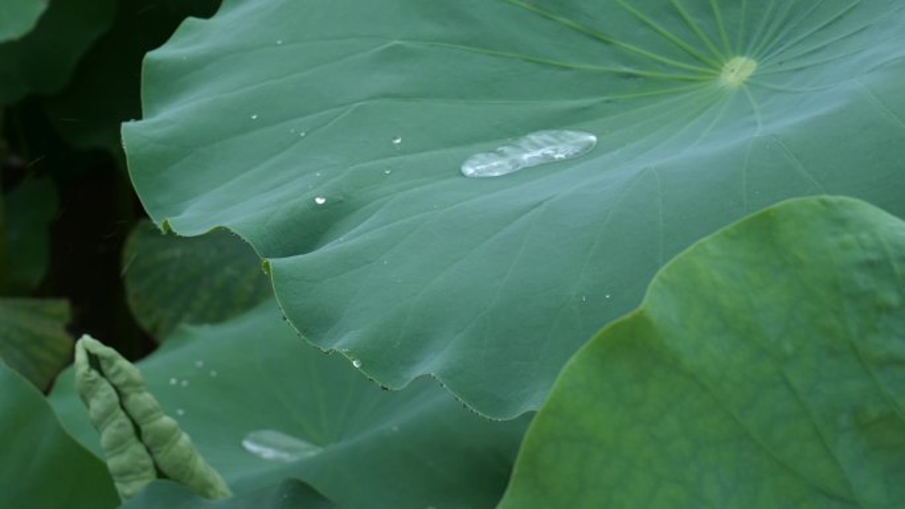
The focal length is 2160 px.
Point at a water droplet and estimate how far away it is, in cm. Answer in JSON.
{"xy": [529, 152], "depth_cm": 125.8}
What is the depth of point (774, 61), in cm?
126.9
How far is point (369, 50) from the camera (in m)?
1.342
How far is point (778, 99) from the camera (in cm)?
122.1
